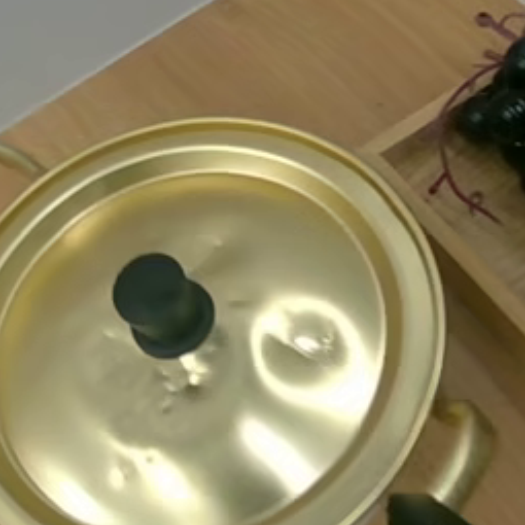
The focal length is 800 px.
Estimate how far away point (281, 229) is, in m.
0.269
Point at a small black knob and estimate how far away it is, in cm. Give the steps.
Position in the image: (163, 303)
Edge pixels: (122, 268), (201, 347)
Size in the image = sqrt((201 - 122)**2 + (347 - 268)**2) = 112 px
Physical size ~ 3.4 cm
Distance from the camera = focal length * physical size / size in the image = 800 * 3.4 / 112 = 24.3 cm
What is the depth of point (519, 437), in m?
0.295
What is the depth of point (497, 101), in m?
0.306
